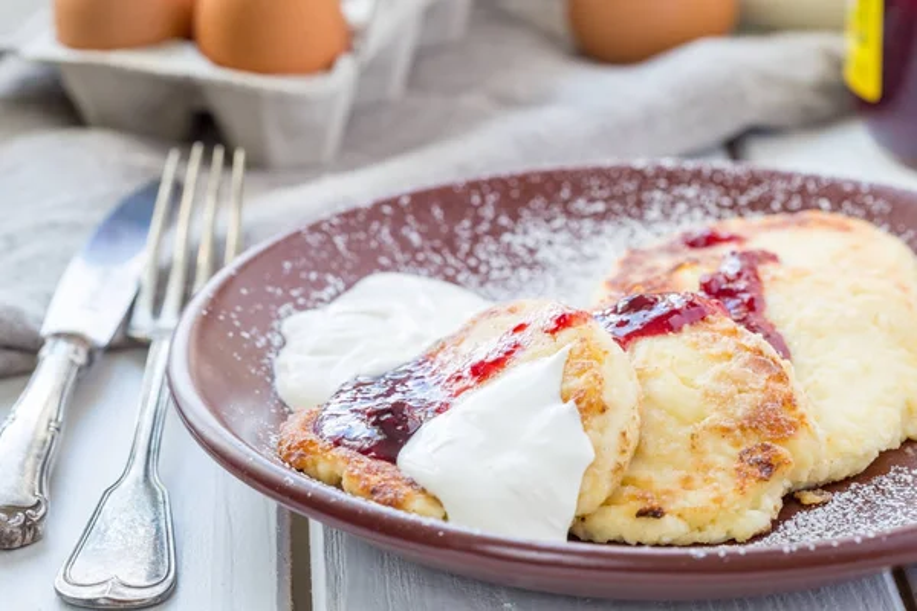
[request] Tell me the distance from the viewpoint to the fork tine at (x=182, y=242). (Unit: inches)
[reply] approximately 19.4 inches
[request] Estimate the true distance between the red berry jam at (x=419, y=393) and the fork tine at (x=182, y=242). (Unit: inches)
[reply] approximately 5.3 inches
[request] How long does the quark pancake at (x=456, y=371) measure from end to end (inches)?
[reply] approximately 2.8 inches
